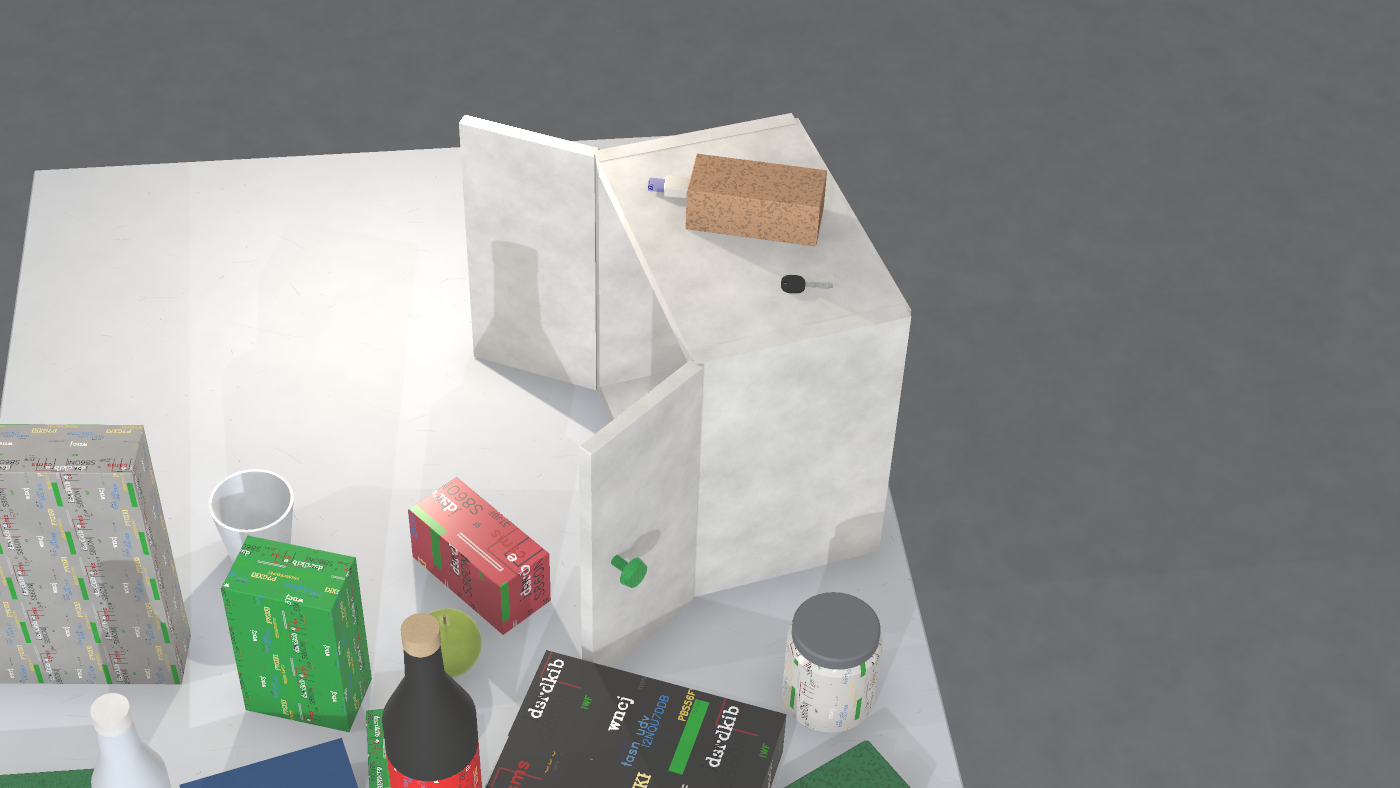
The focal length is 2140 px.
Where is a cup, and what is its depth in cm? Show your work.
Position in the image: (252, 508)
Endpoints: (215, 524), (293, 498)
Apparent size = √((293 - 215)² + (524 - 498)²) = 82 px
True size ≈ 7.8 cm
Depth = focal length · true size / apparent size = 2140 · 7.8 / 82 = 203.6 cm
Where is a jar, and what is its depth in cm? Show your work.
Position in the image: (832, 662)
Endpoints: (821, 731), (841, 593)
Apparent size = √((841 - 821)² + (731 - 593)²) = 139 px
True size ≈ 12.8 cm
Depth = focal length · true size / apparent size = 2140 · 12.8 / 139 = 197.1 cm
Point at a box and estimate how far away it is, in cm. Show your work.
Position in the image: (755, 199)
Endpoints: (687, 190), (823, 208)
Apparent size = √((823 - 687)² + (208 - 190)²) = 137 px
True size ≈ 12.3 cm
Depth = focal length · true size / apparent size = 2140 · 12.3 / 137 = 192.1 cm
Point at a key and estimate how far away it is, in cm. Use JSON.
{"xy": [800, 284], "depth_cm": 190.9}
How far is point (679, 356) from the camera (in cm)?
224.8
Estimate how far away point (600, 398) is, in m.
2.251
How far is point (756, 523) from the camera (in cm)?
202.0
